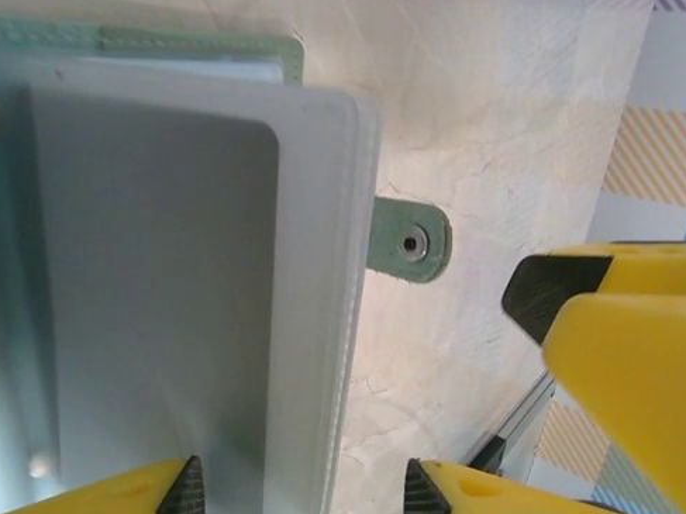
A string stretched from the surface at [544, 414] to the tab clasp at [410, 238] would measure 0.615 m.
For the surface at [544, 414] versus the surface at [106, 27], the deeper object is the surface at [544, 414].
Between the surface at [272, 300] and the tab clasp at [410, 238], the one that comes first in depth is the surface at [272, 300].
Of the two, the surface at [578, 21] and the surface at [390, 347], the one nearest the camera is the surface at [390, 347].
